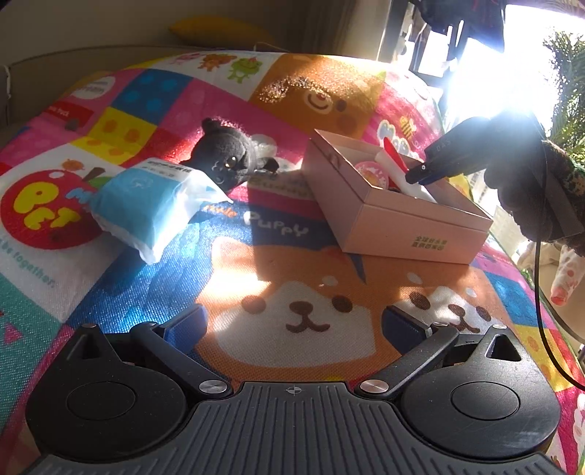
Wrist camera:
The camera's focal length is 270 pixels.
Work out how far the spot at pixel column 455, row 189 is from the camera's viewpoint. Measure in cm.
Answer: ~33.6 cm.
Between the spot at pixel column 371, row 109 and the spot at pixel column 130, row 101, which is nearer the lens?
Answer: The spot at pixel column 130, row 101.
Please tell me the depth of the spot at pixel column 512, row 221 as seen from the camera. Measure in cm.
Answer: ~123.8 cm.
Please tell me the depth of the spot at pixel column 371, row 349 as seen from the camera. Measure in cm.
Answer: ~16.7 cm.
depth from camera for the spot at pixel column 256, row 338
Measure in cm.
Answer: ~15.4 cm.
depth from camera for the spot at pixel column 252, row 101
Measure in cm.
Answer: ~37.2 cm.
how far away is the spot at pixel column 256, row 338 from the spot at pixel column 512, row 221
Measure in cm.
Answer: ~171.3 cm.
